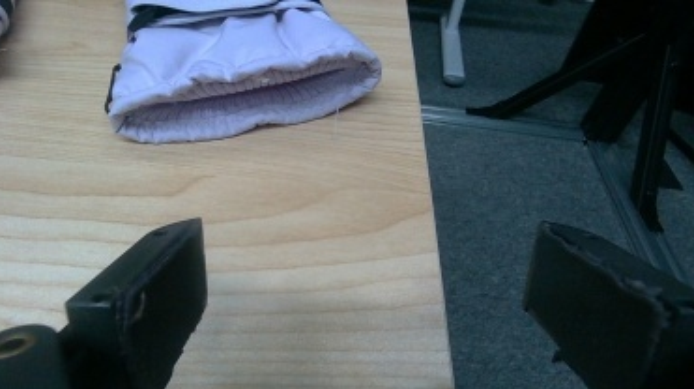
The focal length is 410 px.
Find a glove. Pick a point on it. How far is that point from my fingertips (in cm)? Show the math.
Where the fingertips would meet: at (357, 247), depth: about 11.2 cm
Glove: at (236, 64), depth: about 16.7 cm
Forward = object depth - fingertip depth = 16.7 - 11.2 = 5.5 cm
Right of the fingertips: about -4.5 cm
Down from the fingertips: about -7.2 cm
Total distance = sqrt(forward^2 + right^2 + down^2) = sqrt(5.5^2 + (-4.5)^2 + (-7.2)^2) = 10.1 cm
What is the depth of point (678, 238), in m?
0.994
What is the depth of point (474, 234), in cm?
96.5
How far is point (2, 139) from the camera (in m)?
0.175
